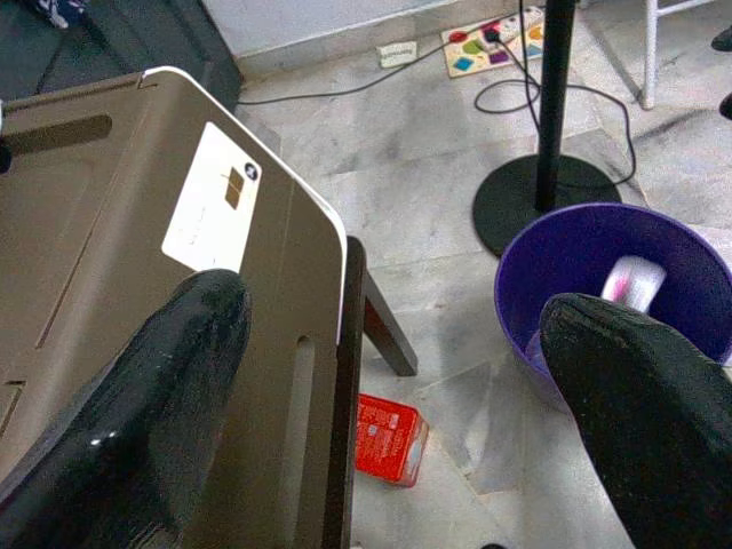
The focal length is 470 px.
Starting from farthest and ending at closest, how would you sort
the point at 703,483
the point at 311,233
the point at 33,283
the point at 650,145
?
the point at 650,145 → the point at 311,233 → the point at 33,283 → the point at 703,483

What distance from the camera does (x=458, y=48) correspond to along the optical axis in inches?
48.45

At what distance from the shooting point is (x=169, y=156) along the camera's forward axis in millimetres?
260

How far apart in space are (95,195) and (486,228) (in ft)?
2.643

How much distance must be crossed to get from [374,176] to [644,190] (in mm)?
571

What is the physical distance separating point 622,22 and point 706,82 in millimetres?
270

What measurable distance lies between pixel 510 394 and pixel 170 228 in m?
0.706

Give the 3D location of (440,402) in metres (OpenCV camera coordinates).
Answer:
(0.130, 0.229, 0.837)

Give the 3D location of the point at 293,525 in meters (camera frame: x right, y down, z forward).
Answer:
(-0.046, 0.153, 0.282)

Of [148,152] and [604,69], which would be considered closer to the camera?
[148,152]

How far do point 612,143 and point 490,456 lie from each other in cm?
70.0

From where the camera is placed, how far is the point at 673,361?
0.218 ft

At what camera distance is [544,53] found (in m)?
0.666

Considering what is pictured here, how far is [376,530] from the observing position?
0.771 meters

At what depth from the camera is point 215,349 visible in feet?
0.260

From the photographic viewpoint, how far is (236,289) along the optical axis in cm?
9.2

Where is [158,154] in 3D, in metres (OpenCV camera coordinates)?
(-0.115, -0.066, 0.255)

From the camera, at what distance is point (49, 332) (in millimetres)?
203

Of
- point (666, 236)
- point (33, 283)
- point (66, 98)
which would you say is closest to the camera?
point (33, 283)

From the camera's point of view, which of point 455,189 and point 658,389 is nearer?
point 658,389

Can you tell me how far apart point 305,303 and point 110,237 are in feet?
0.479

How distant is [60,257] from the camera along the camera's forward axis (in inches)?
8.99

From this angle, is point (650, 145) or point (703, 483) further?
point (650, 145)
